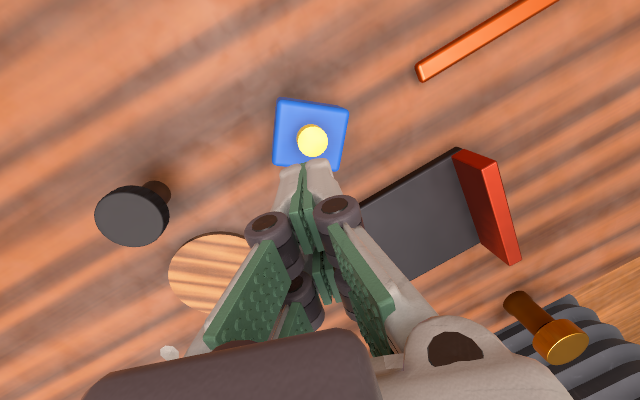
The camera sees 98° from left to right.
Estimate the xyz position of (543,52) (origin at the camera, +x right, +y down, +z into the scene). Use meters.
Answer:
(0.200, -0.132, 0.250)

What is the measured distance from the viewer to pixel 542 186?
0.311m

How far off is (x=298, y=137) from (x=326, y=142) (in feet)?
0.068

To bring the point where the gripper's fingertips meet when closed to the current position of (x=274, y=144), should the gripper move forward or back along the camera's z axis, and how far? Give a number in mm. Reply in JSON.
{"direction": "forward", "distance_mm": 75}

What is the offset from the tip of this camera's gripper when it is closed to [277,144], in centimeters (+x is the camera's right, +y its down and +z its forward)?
(-3.1, -5.2, 7.4)

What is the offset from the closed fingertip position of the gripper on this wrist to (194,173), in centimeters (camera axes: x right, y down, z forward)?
(-10.8, -3.3, 10.6)

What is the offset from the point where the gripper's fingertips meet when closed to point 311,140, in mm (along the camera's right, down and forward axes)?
(-5, -52, 63)

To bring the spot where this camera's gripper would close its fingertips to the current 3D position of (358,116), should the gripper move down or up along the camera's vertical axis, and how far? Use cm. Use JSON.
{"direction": "up", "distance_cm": 8.4}

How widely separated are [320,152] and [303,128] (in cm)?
2.1

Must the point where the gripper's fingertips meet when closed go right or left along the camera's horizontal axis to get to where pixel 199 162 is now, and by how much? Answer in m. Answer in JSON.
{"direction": "left", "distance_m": 0.102}

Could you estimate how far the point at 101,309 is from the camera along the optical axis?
0.924 ft

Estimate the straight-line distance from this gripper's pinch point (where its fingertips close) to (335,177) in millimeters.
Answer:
134

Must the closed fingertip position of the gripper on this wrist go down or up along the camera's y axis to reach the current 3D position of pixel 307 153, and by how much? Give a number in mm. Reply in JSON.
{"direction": "up", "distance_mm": 44}

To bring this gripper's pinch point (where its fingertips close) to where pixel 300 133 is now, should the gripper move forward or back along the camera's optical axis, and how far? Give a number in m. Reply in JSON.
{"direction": "forward", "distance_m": 0.062}

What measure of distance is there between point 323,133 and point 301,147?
0.019 m

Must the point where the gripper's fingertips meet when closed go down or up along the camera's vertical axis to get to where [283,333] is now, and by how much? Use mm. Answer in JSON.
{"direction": "down", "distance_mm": 34}

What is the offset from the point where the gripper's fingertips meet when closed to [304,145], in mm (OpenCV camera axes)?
(-10, -49, 64)

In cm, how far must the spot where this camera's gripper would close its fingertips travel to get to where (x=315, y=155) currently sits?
8.2

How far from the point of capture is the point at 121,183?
0.773 ft

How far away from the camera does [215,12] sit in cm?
19.9
